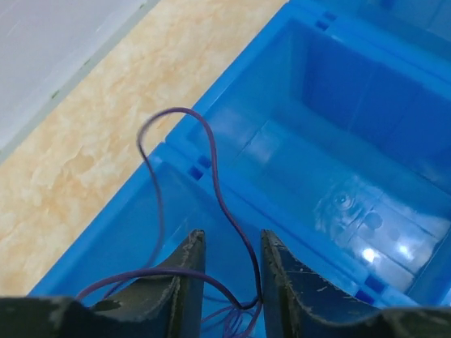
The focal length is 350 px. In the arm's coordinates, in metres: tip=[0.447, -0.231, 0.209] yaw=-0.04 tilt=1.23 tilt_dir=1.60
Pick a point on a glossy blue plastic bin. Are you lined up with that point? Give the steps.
Glossy blue plastic bin: pixel (385, 110)
Going straight down, the gripper lands at: (270, 283)
Error right in the image: about 0.107 m
Error up in the image: about 0.132 m
Image right, in the arm's axes = (cos(yaw), sin(yaw)) = (cos(-0.04), sin(-0.04)) = (0.999, -0.040)
Image up, in the arm's axes = (-sin(yaw), cos(yaw)) = (0.040, 0.999)
Move = error right * image right + error up * image up = 0.107 * (0.999, -0.040) + 0.132 * (0.040, 0.999) = (0.112, 0.128) m
Goal = tip + move = (0.447, -0.231) + (0.112, 0.128) = (0.559, -0.103) m
Distance to move = sqrt(0.112^2 + 0.128^2) = 0.170 m
Lined up (within 0.02 m)? 0.170 >= 0.02, so no
